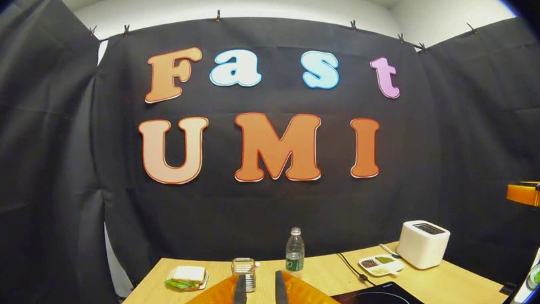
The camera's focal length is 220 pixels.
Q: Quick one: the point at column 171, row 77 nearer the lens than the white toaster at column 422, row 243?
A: No.
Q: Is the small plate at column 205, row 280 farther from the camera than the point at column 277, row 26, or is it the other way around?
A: point at column 277, row 26
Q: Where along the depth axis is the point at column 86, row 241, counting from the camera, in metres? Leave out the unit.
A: 0.564
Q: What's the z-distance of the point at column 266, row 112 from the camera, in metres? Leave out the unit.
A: 0.880
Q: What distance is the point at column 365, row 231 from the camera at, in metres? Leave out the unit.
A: 0.882
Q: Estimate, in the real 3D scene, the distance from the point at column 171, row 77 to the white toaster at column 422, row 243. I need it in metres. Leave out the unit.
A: 1.245
